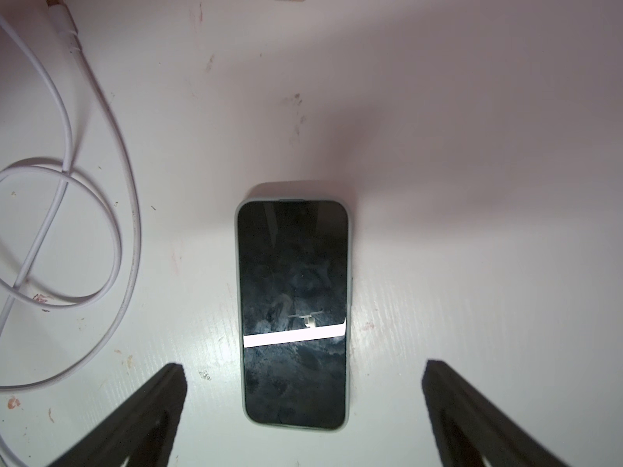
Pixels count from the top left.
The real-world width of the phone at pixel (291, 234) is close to 7.2 centimetres.
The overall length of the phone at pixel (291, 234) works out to 14.8 centimetres.
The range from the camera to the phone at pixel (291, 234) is 16.7 centimetres.
